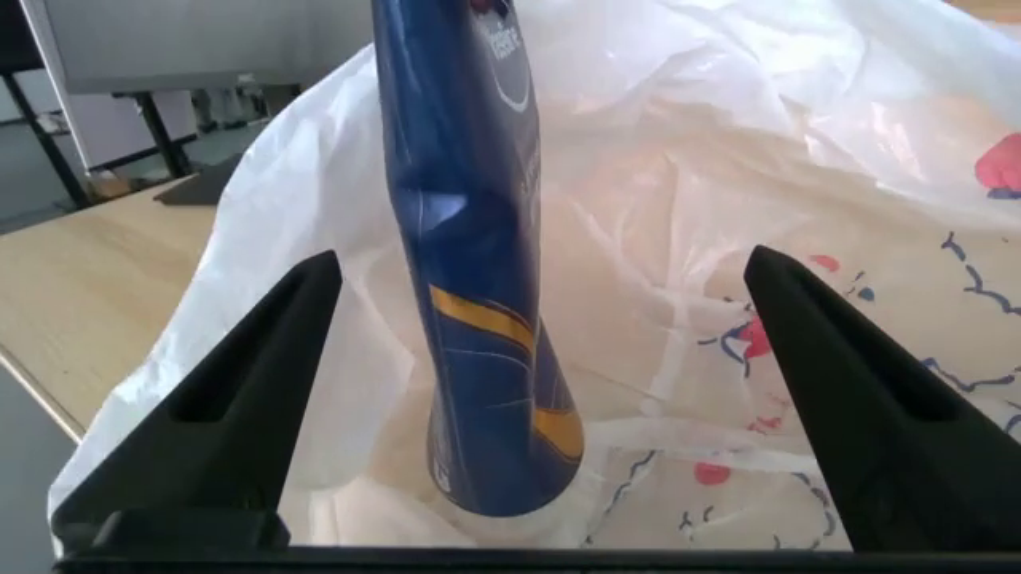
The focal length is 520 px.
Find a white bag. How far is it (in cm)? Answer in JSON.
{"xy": [785, 125], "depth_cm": 21.6}
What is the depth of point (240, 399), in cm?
7.8
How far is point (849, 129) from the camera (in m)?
0.21
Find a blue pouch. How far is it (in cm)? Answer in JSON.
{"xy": [504, 439], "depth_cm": 12.0}
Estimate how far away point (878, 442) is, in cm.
7.8
